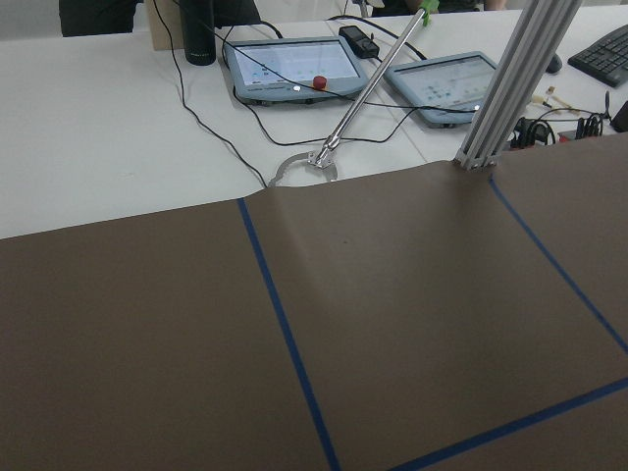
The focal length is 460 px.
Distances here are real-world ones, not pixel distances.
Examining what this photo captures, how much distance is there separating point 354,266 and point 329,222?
0.266 feet

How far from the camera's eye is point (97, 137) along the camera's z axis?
85.9 cm

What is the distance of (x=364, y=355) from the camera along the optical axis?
52.7cm

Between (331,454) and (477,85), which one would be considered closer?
(331,454)

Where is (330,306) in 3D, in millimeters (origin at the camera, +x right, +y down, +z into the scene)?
(19, 85, 563)

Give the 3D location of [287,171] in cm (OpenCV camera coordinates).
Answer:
(-5.1, -12.5, 85.1)

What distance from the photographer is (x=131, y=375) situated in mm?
485

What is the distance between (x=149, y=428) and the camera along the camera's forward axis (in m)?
0.454

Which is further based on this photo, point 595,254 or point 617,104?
point 617,104

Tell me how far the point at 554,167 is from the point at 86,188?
2.627 ft

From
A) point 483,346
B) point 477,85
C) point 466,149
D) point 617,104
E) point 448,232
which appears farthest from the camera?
point 617,104

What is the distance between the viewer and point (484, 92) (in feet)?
3.430

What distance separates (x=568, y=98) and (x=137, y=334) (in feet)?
3.697

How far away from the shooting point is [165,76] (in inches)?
39.63

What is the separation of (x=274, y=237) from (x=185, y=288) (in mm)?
135

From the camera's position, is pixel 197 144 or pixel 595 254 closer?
pixel 595 254

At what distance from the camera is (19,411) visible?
0.450 meters

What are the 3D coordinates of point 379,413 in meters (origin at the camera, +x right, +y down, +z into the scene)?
(0.069, 0.188, 0.488)

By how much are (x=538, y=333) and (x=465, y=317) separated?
9.2 centimetres

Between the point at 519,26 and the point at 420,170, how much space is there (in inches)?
9.54

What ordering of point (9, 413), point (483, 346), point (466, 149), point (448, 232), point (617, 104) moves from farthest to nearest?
1. point (617, 104)
2. point (466, 149)
3. point (448, 232)
4. point (483, 346)
5. point (9, 413)

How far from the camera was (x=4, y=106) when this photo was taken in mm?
885

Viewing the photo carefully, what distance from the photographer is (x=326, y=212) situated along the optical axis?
65.8 centimetres
